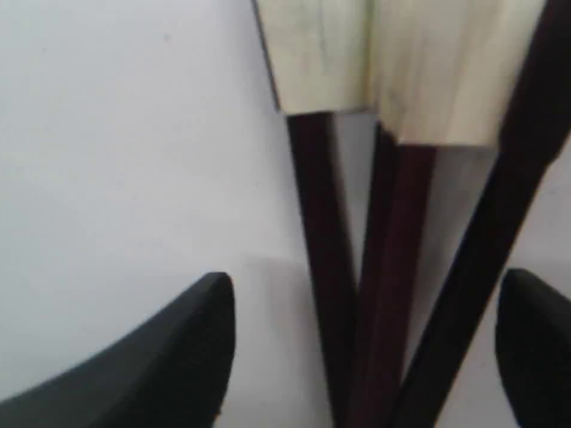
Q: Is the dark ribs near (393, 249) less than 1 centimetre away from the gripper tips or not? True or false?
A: False
